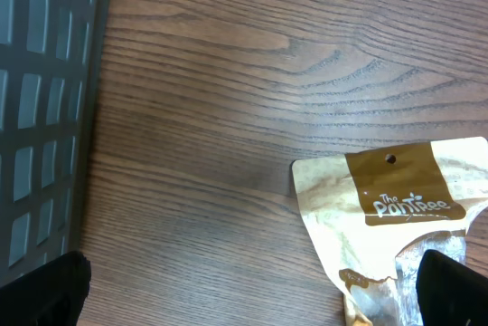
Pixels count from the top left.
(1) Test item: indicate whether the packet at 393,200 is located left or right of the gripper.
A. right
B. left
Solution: A
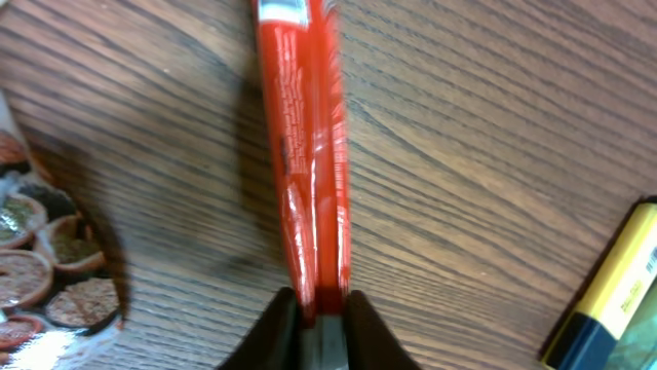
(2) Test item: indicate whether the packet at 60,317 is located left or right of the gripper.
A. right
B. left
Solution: B
